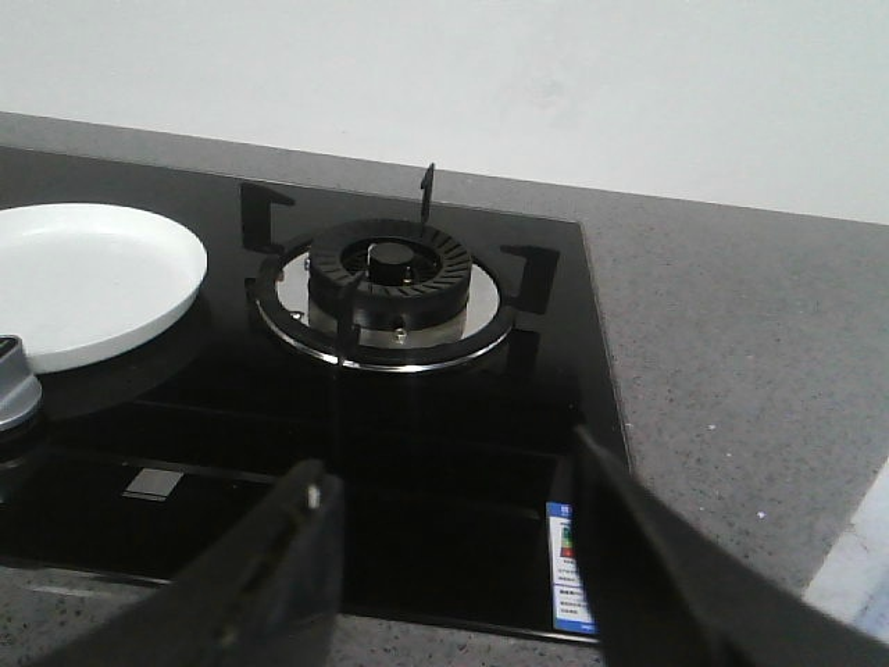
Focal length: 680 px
fingertip plane to the plate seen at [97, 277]: 32 cm.
